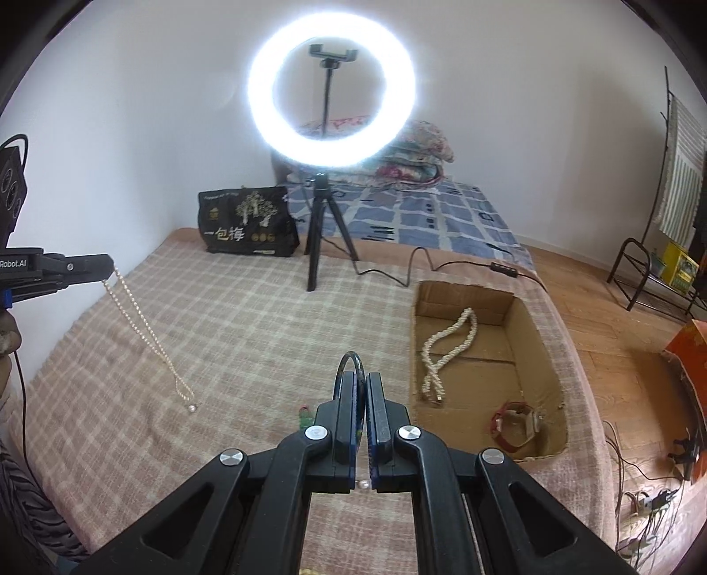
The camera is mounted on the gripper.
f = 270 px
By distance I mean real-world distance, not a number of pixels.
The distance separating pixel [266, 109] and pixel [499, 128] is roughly 1448 millimetres.
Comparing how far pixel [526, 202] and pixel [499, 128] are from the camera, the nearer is pixel [499, 128].
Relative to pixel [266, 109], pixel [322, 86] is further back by 860 millimetres.
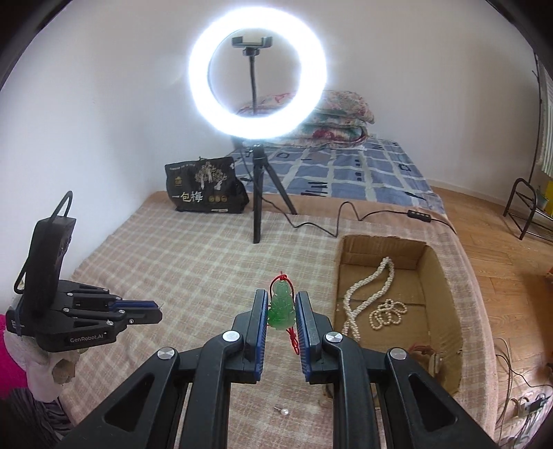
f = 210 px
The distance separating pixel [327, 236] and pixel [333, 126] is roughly 809 millimetres.
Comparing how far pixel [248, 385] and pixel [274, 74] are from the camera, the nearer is pixel [248, 385].
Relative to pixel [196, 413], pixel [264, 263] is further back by 357 millimetres.
